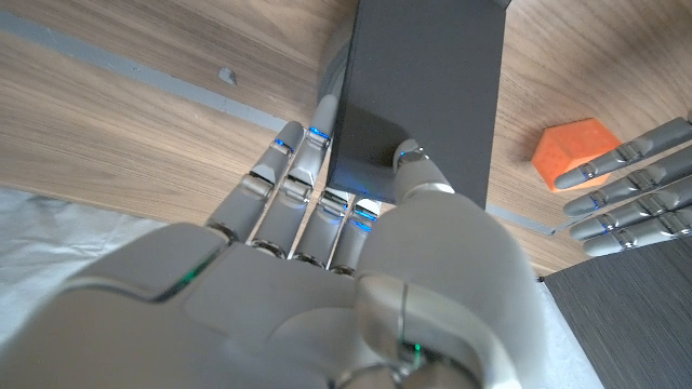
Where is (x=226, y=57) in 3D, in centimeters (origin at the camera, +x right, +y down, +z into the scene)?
(-10.8, -12.5, 22.7)

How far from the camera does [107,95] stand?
24.9 cm

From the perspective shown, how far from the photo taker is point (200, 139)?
294 millimetres

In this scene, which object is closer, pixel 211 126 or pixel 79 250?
pixel 211 126

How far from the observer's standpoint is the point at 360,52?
0.131m

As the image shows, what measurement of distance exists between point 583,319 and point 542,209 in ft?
5.271

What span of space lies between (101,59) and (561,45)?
43.5 centimetres

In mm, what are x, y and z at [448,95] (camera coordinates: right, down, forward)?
(67, -61, 151)

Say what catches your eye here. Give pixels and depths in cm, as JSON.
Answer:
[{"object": "dark cover", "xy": [426, 75], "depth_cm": 14.5}, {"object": "small orange block", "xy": [576, 155], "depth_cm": 26.1}]

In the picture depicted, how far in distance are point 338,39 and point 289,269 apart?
7.47 inches

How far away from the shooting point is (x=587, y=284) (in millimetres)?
1443

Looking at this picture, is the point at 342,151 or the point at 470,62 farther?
the point at 470,62

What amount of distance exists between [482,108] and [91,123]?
39.5cm

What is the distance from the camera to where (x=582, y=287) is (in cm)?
145.9

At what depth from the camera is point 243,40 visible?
0.710 feet

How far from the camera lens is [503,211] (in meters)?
0.422

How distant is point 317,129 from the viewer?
0.418ft

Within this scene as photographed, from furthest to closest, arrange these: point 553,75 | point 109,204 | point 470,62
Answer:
point 109,204 > point 553,75 > point 470,62
